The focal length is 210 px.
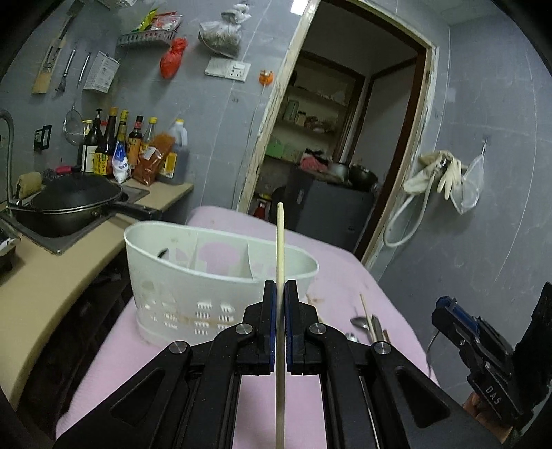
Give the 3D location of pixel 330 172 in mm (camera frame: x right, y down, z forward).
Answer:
(404, -462, 1526)

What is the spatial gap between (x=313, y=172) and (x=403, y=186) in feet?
2.215

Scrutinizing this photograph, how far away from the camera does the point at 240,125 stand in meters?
0.754

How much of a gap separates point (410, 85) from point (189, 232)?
5.629 feet

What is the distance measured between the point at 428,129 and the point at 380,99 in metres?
0.909

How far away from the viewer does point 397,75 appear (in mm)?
1170

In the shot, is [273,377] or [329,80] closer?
[273,377]

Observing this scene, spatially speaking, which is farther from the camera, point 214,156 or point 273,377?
point 214,156

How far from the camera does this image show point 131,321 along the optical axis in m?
0.201

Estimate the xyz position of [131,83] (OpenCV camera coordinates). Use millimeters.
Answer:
(-643, -658, 586)

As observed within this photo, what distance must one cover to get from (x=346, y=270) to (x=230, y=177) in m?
0.589

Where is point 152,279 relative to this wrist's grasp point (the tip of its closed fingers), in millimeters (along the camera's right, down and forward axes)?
(-106, 4, 24)

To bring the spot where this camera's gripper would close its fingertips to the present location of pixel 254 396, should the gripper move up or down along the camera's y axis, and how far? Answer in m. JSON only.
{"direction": "down", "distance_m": 0.134}

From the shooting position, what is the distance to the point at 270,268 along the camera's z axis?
240mm

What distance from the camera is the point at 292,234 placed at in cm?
60.6

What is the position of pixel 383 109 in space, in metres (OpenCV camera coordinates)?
(0.887, -1.032, 1.390)

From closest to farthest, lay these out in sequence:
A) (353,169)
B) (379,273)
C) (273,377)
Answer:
(273,377) < (379,273) < (353,169)

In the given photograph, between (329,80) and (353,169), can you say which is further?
(329,80)

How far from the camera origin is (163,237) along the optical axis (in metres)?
0.200

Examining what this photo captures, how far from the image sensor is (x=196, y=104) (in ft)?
2.261

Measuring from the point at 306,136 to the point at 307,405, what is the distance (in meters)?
2.212

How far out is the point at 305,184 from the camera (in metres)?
1.335

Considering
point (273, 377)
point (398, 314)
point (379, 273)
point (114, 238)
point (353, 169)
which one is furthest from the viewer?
point (353, 169)

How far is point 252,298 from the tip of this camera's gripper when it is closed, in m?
0.050

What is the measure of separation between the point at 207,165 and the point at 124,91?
57.3 centimetres

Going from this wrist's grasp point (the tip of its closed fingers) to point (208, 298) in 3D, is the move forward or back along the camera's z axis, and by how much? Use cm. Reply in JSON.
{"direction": "forward", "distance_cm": 3.5}

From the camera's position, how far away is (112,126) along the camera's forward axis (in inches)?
20.05
